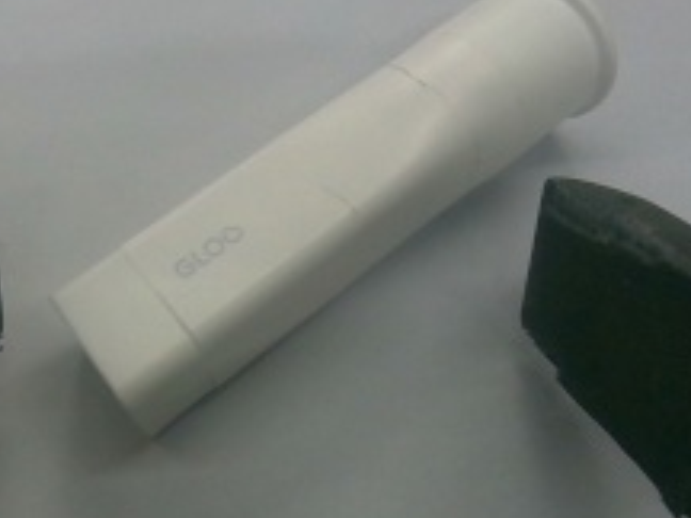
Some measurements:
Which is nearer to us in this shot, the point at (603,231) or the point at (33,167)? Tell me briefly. Closer: the point at (603,231)
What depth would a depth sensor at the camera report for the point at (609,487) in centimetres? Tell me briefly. I'd say 10.3 cm.
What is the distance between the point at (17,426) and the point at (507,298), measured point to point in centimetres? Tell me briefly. The distance is about 7.6 cm.
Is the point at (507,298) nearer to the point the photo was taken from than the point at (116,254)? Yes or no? no
